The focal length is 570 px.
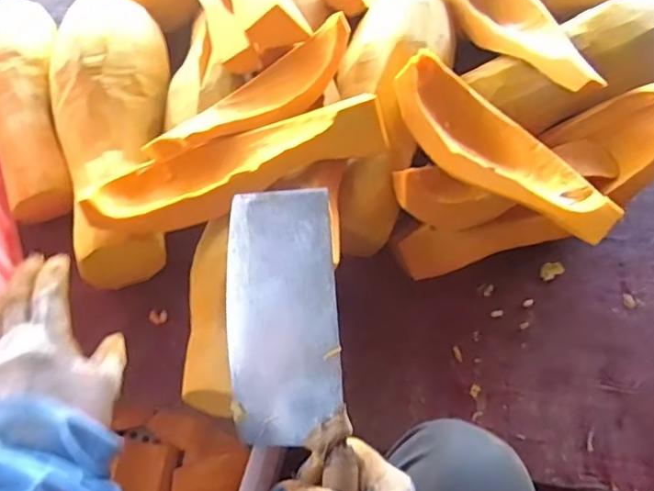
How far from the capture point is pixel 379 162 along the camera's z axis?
2.007 ft

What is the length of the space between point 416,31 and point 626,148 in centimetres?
28.6

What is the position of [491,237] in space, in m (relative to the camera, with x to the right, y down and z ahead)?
(0.179, -0.010, 0.638)

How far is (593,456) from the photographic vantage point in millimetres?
571

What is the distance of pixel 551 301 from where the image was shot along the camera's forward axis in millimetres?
654

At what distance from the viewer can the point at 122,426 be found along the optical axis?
88.7 cm

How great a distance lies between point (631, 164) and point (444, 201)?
250 mm

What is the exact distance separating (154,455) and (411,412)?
1.497 feet

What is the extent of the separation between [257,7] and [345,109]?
0.199 m

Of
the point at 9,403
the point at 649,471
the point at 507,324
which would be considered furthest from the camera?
the point at 507,324

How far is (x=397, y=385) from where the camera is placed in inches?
23.70

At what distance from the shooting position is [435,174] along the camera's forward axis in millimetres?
603

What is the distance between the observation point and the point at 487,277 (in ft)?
2.152

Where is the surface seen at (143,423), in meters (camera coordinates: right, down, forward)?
(-0.286, 0.277, 0.883)

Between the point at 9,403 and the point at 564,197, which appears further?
the point at 564,197

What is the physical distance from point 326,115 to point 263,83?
104mm

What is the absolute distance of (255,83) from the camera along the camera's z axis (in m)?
0.643

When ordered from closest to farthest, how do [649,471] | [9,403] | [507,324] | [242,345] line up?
[9,403] < [242,345] < [649,471] < [507,324]

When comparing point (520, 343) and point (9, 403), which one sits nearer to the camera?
point (9, 403)

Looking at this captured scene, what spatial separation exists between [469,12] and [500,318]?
0.380 metres

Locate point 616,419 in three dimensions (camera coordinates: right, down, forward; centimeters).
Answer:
(28.4, 17.1, 59.1)

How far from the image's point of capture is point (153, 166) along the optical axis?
23.15 inches

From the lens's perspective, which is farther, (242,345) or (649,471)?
(649,471)
